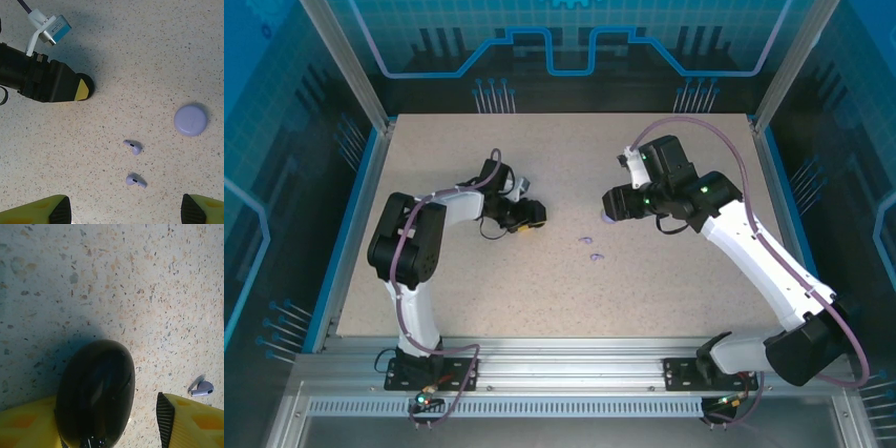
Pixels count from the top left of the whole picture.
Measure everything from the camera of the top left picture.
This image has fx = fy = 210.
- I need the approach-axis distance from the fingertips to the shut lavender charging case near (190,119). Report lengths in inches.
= 8.5
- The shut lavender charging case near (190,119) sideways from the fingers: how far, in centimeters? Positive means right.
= 9.9
